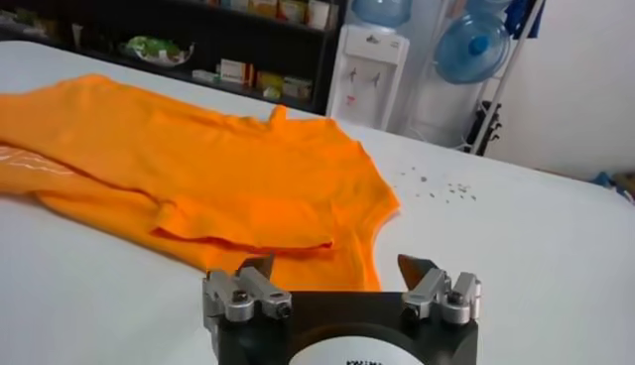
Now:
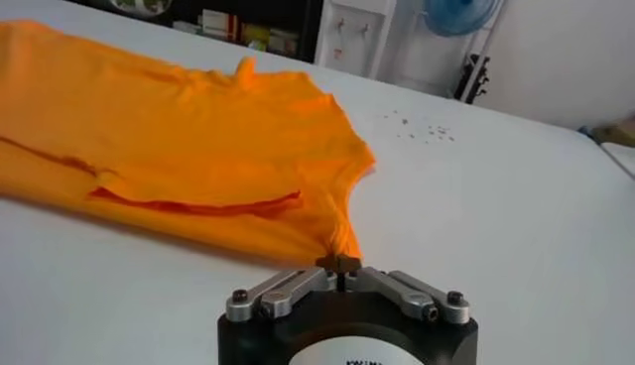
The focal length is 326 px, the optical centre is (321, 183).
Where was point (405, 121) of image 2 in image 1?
[424, 178]
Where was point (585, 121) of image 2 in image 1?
[602, 167]
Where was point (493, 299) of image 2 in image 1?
out of view
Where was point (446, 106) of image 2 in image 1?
[463, 160]
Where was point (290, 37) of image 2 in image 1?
[303, 84]
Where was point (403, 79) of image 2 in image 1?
[415, 124]
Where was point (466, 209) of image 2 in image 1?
[497, 283]
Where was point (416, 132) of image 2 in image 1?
[435, 190]
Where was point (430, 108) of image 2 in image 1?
[448, 163]
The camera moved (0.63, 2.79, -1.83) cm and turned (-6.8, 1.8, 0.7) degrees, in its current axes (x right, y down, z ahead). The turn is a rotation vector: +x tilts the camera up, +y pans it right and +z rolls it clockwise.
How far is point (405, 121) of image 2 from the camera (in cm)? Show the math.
In image 1: (424, 178)
Lens distortion: small
With the camera's turn undone = (424, 178) rotated by (6.8, -1.8, -0.7) degrees = (413, 138)
Disparity in y = 138 − 121 = 17 px
Pixels from centre = 138 − 183 = -45 px
Depth = (focal length × move down − pixels from centre × move ahead) / disparity = (326 × 2.79 − (-45) × (-1.83)) / 17 = (909.54 − 82.35) / 17 = 827.19 / 17 = 48.7 cm
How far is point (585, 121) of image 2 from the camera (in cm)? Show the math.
In image 1: (602, 167)
Lens distortion: small
With the camera's turn undone = (602, 167) rotated by (6.8, -1.8, -0.7) degrees = (588, 125)
Disparity in y = 125 − 121 = 4 px, too small to triangulate
Depth ≈ 184.2 cm
